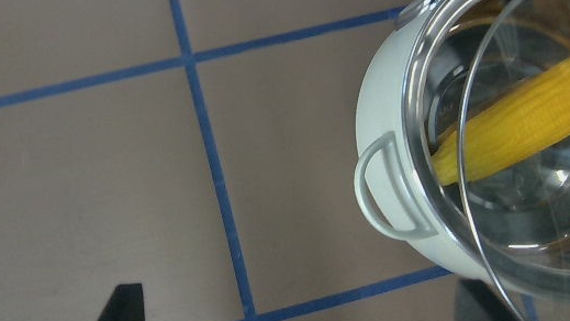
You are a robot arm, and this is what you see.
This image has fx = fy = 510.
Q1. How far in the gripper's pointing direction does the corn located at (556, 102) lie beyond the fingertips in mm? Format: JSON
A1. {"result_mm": 224}

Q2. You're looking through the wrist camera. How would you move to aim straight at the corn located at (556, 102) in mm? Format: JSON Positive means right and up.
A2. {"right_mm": 213, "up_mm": 40}

